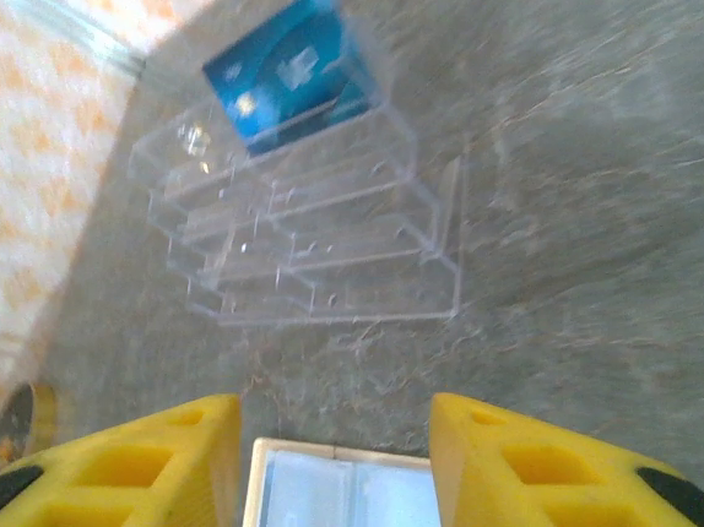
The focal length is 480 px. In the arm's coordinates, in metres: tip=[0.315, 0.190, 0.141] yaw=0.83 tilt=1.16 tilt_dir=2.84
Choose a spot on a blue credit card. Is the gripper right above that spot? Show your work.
Blue credit card: at (296, 77)
Where the gripper would land: (577, 458)
Offset right in the image ≈ -0.052 m
Offset up in the image ≈ 0.157 m
Image right, in the arm's axes = (cos(yaw), sin(yaw)) = (cos(0.83), sin(0.83)) = (0.675, 0.738)
Image up, in the arm's axes = (-sin(yaw), cos(yaw)) = (-0.738, 0.675)
Move = offset right × image right + offset up × image up = -0.052 × (0.675, 0.738) + 0.157 × (-0.738, 0.675) = (-0.151, 0.068) m
Goal = tip + move = (0.315, 0.190) + (-0.151, 0.068) = (0.164, 0.258) m
Distance to move = √((-0.151)² + 0.068²) = 0.166 m
Lined up (within 0.02 m)? 0.166 ≥ 0.02, so no
